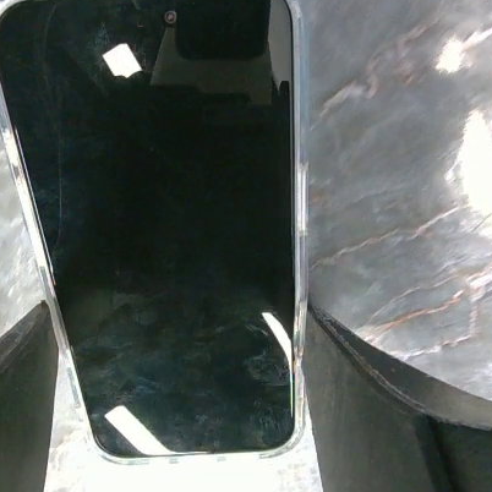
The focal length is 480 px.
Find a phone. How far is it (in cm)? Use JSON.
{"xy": [149, 94], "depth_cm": 11.5}
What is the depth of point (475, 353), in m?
0.141
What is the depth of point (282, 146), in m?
0.119
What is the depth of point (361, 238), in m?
0.136
